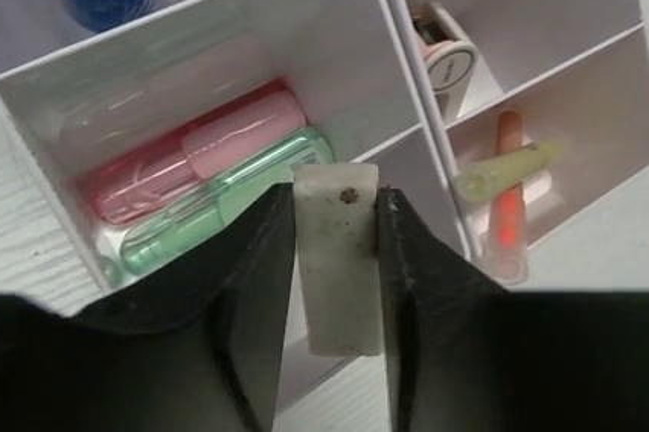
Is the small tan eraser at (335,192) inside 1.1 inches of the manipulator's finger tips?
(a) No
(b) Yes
(b) Yes
